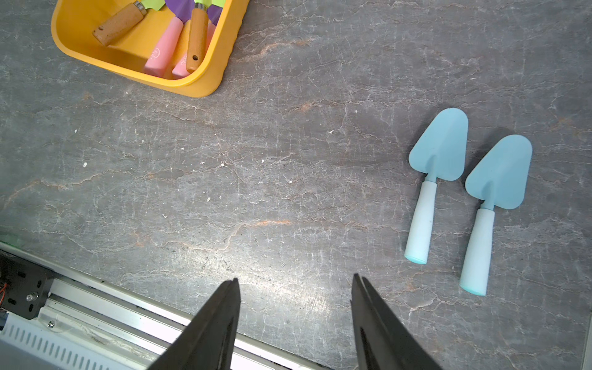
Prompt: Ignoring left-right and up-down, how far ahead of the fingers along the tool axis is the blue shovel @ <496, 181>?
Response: 7.5 in.

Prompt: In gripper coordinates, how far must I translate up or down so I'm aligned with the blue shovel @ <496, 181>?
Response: 1.6 in down.

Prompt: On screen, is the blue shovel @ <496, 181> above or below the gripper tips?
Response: Above.

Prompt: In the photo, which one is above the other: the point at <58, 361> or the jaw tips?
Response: The jaw tips.

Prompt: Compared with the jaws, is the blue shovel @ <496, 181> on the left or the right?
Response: Right.

